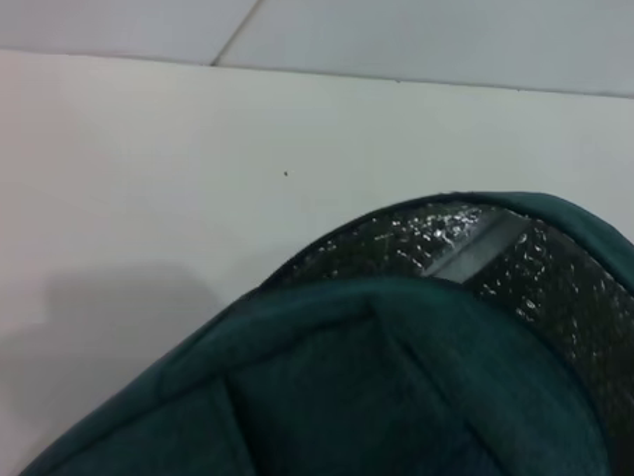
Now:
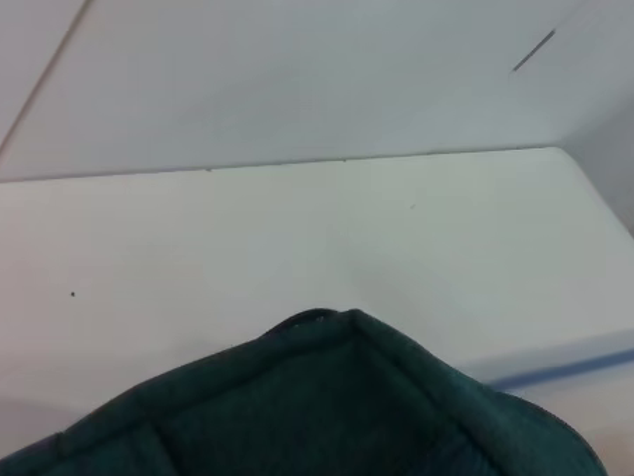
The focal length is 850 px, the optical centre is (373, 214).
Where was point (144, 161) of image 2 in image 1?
[345, 65]
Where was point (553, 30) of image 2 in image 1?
out of view
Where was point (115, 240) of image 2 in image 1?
[317, 133]
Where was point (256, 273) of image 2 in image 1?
[435, 182]
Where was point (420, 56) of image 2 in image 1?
out of view
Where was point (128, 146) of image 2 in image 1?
[335, 47]
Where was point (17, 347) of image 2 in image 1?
[238, 211]
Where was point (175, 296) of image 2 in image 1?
[365, 190]
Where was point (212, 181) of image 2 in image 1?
[399, 93]
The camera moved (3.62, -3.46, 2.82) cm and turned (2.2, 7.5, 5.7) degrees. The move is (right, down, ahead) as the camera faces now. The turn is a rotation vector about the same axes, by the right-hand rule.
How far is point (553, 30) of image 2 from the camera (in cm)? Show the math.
Match in image 1: out of view, so can't triangulate
Estimated depth ≈ 62.1 cm
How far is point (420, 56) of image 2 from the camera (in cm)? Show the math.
Match in image 1: out of view, so can't triangulate
Estimated depth ≈ 54.6 cm
